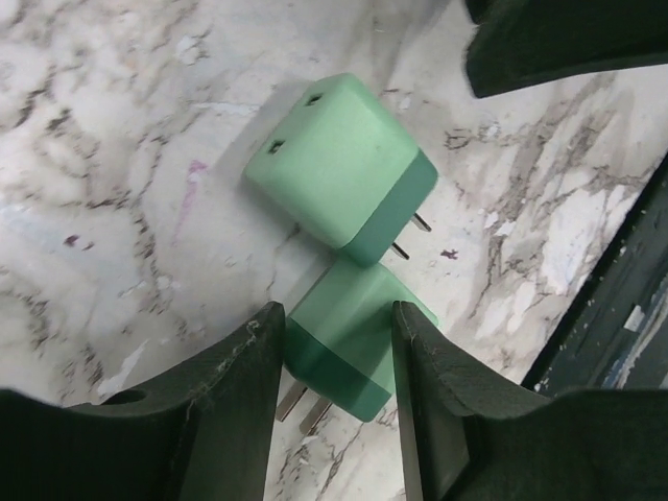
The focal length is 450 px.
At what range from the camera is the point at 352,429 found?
18.8cm

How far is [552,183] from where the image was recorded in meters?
0.208

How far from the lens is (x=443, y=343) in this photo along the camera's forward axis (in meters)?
0.104

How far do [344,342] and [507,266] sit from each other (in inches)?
4.10

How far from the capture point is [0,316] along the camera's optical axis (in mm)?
124

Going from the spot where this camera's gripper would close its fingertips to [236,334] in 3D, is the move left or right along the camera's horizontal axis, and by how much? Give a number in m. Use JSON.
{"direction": "left", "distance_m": 0.026}

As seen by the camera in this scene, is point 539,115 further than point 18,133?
Yes

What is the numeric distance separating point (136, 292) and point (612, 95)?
227 mm

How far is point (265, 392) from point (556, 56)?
0.366 feet

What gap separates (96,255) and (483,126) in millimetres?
147

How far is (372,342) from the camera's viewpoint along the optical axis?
14.7 centimetres

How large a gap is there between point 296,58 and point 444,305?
11.6 centimetres

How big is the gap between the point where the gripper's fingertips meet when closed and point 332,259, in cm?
2.4

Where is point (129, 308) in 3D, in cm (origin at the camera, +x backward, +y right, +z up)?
(-13.8, -6.1, -1.7)

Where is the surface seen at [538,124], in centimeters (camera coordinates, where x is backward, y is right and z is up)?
(-19.5, 9.0, 5.6)

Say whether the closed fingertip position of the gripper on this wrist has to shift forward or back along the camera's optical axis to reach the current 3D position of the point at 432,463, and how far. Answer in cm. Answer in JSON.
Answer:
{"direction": "back", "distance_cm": 7.2}

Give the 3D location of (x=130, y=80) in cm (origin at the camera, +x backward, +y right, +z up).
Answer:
(-12.4, -5.4, 4.5)

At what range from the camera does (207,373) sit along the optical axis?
88 millimetres

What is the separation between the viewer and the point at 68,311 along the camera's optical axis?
0.429ft

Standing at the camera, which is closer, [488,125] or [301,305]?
[301,305]

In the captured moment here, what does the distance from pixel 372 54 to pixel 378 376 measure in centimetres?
10.9

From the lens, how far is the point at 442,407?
7.0 cm

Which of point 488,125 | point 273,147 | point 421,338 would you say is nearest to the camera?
point 421,338

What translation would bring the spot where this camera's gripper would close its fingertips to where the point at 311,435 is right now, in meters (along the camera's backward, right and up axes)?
(-0.031, -0.011, -0.053)

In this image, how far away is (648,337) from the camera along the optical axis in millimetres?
280

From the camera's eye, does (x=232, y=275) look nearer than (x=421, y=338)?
No

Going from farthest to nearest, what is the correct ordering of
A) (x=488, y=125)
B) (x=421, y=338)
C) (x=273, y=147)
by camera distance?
(x=488, y=125)
(x=273, y=147)
(x=421, y=338)
